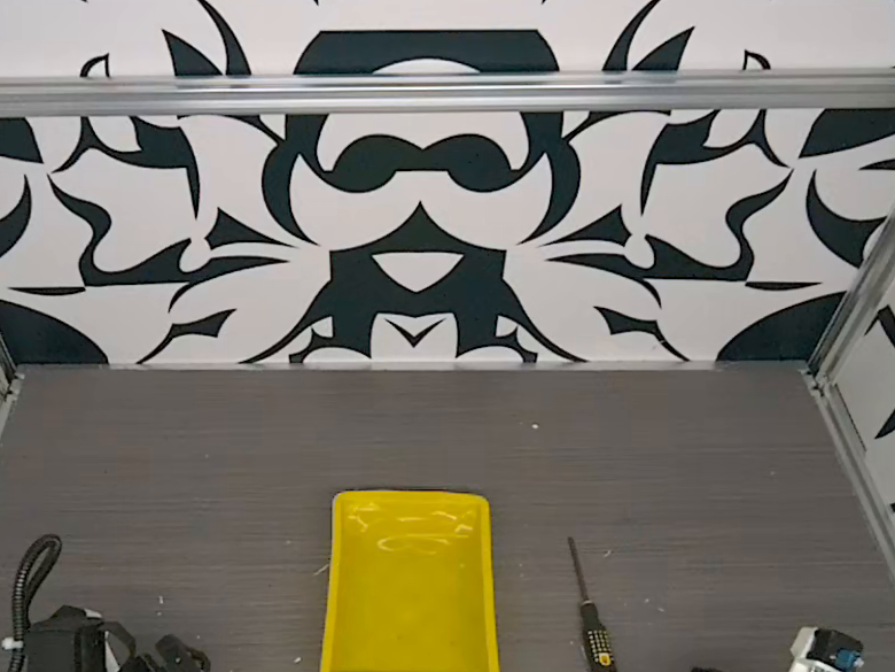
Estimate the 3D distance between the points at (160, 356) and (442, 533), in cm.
51.2
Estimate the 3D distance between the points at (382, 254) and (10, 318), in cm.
52.5
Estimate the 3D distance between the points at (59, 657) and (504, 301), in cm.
76.6
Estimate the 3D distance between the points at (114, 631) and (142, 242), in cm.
60.2
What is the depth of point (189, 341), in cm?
125.1
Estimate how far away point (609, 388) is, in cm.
125.0
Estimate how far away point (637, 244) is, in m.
1.131
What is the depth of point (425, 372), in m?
1.254
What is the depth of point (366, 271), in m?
1.163
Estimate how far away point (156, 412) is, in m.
1.265
